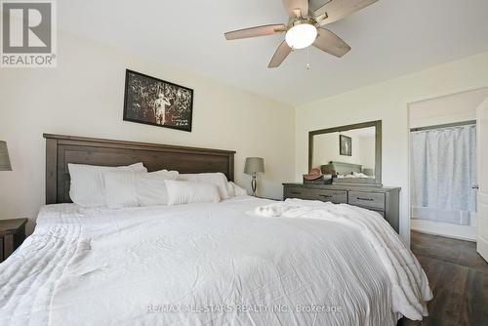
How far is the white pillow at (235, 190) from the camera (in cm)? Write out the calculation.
Edge pixels: (227, 191), (246, 191)
True size ~ 24.6 cm
Size in pixels = 246 - 227 = 19 px
Focal length ~ 210 px
Depth = focal length * true size / size in pixels = 210 * 24.6 / 19 = 271.9 cm
